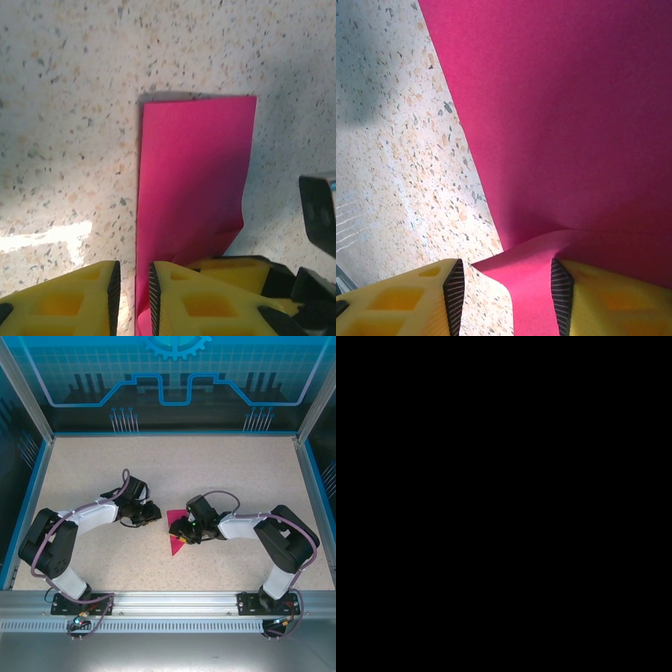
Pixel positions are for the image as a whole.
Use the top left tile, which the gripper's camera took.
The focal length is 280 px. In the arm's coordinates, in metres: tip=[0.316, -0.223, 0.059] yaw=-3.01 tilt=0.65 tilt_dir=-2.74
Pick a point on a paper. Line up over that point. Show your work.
Paper: pixel (193, 179)
Spot straight below the gripper: (73, 219)
Offset right in the picture ~ 0.075 m
Offset up in the picture ~ 0.004 m
Picture right, in the arm's axes = (cos(yaw), sin(yaw)) = (cos(-3.01), sin(-3.01)) = (-0.991, -0.131)
Picture up, in the arm's axes = (-sin(yaw), cos(yaw)) = (0.131, -0.991)
Move = offset right * picture right + offset up * picture up = 0.075 * (-0.991, -0.131) + 0.004 * (0.131, -0.991) = (-0.074, -0.014) m
New position = tip + move = (0.316, -0.223) + (-0.074, -0.014) = (0.242, -0.237) m
Distance to move = sqrt((-0.074)**2 + (-0.014)**2) = 0.075 m
Lined up before moving (within 0.02 m)? 0.075 >= 0.02, so no
